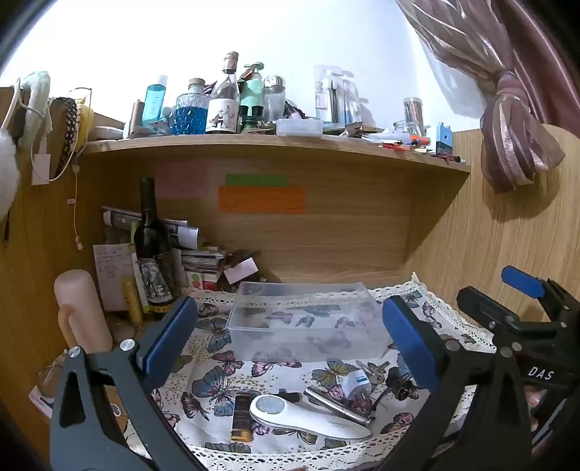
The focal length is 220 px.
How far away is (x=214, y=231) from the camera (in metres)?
0.520

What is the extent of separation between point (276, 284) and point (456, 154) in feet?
1.633

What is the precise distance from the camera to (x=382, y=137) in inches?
13.98

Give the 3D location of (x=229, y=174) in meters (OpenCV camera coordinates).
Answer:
(-0.142, -0.140, 0.492)

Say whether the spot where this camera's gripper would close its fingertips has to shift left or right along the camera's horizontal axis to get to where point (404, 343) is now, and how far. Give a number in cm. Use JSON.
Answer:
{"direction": "right", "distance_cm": 5.1}

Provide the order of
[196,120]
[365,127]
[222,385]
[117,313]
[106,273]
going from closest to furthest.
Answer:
[222,385]
[196,120]
[106,273]
[117,313]
[365,127]

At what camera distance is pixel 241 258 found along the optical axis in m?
0.478

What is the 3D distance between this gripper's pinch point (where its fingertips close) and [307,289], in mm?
339

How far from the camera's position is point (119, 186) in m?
0.411

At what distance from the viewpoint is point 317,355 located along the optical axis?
315mm

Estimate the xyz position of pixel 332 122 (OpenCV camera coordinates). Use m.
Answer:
(0.096, -0.252, 0.453)

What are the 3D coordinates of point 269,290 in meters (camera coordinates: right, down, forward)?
(-0.044, 0.117, 0.454)

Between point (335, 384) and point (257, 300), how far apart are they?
0.248 meters

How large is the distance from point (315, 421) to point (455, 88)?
2.436 ft

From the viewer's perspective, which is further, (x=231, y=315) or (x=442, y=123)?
(x=442, y=123)

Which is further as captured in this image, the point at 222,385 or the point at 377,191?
the point at 377,191

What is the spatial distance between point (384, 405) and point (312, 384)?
0.113 m

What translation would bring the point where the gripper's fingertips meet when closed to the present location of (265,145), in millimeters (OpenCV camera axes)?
(-34, -158, 160)

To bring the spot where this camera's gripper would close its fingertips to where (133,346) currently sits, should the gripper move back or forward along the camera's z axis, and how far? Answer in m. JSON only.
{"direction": "back", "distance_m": 0.071}

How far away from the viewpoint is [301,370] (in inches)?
11.80

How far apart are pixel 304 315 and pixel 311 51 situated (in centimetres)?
67.0

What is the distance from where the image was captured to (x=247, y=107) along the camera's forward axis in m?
0.360

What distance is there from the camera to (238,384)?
0.262 meters

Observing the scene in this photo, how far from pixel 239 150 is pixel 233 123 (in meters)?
0.053

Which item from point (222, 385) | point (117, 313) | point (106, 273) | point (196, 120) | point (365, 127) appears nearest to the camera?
point (222, 385)

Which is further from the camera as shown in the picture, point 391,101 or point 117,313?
point 391,101

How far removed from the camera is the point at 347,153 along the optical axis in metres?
0.323
